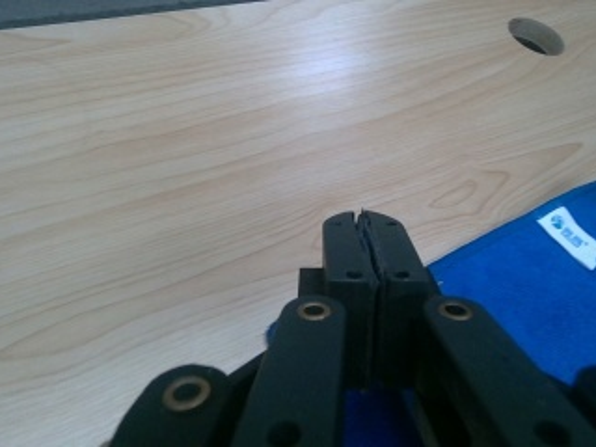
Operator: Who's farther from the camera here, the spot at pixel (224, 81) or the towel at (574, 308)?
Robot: The spot at pixel (224, 81) is the more distant one.
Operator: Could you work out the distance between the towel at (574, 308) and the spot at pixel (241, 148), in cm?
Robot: About 18.2 centimetres apart.
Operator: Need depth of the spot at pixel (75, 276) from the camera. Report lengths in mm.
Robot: Somewhere near 163 millimetres.
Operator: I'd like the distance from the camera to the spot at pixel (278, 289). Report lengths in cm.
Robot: Depth: 17.3 centimetres.
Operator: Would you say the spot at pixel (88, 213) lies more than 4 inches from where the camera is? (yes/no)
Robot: Yes.
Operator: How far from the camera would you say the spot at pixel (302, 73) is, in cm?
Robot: The camera is 24.9 centimetres from the spot at pixel (302, 73).
